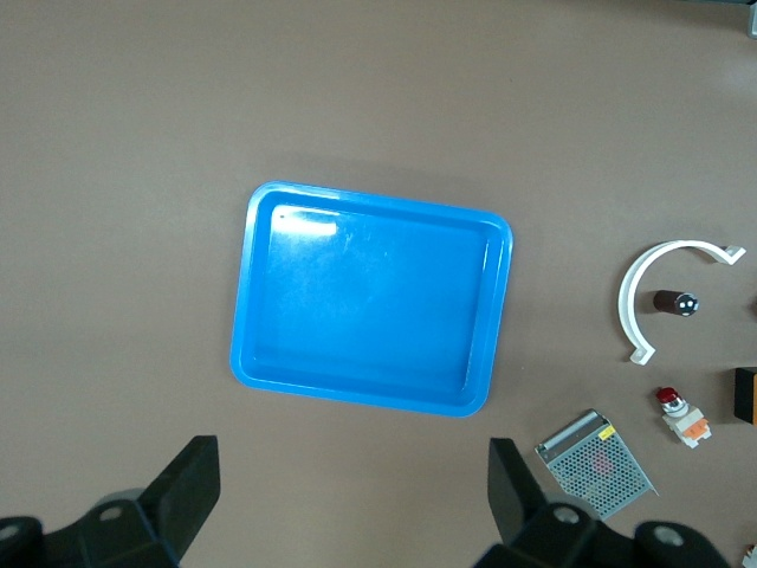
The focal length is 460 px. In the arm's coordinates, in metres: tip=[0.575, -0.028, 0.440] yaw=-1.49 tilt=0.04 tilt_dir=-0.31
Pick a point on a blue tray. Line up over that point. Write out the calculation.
Blue tray: pixel (371, 296)
Where the gripper would land: (369, 320)
Offset right in the picture ~ 0.004 m
Offset up in the picture ~ 0.032 m
Picture right, in the arm's axes = (cos(yaw), sin(yaw)) = (cos(-1.49), sin(-1.49)) = (0.081, -0.997)
Picture up, in the arm's axes = (-sin(yaw), cos(yaw)) = (0.997, 0.081)
Move = offset right * picture right + offset up * picture up = 0.004 * (0.081, -0.997) + 0.032 * (0.997, 0.081) = (0.032, -0.001) m
Target = tip + move = (0.575, -0.028) + (0.032, -0.001) = (0.607, -0.029) m
Distance to move = sqrt(0.032**2 + (-0.001)**2) = 0.032 m
Already lined up (within 0.02 m)? 0.032 >= 0.02, so no
